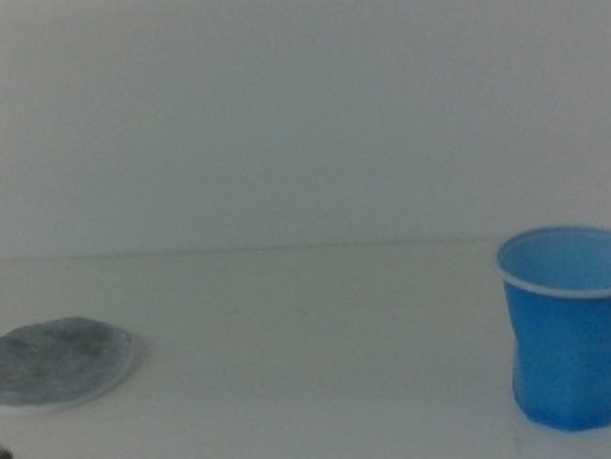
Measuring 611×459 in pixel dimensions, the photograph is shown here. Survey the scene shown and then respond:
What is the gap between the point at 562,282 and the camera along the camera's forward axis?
462 mm

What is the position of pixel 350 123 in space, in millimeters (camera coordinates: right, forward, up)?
(29, 631, 68)

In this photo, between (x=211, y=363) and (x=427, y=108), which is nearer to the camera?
(x=211, y=363)

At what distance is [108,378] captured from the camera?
514mm

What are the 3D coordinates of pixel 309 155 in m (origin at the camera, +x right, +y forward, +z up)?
(0.003, 0.640, 0.049)

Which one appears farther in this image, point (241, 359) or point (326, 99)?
point (326, 99)

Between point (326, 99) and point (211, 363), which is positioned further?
point (326, 99)

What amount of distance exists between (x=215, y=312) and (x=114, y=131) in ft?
0.47

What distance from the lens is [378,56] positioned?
2.016 feet

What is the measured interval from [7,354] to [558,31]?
0.38 metres

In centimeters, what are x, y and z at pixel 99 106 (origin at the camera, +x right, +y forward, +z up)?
(-13.4, 62.9, 8.0)

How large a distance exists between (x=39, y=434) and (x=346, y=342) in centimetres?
17.4

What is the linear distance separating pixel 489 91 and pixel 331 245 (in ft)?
0.48

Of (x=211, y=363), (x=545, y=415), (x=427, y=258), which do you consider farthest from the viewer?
(x=427, y=258)

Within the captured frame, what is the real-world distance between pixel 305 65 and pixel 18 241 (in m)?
0.23

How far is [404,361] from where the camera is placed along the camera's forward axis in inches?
20.35

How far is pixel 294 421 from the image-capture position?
18.47 inches

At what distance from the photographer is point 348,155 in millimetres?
639

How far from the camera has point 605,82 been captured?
0.62 m

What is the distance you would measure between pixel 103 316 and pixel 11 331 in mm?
55

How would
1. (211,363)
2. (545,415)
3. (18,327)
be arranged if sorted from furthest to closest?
(18,327), (211,363), (545,415)

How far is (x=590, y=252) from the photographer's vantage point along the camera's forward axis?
458mm

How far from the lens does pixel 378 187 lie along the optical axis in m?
0.65
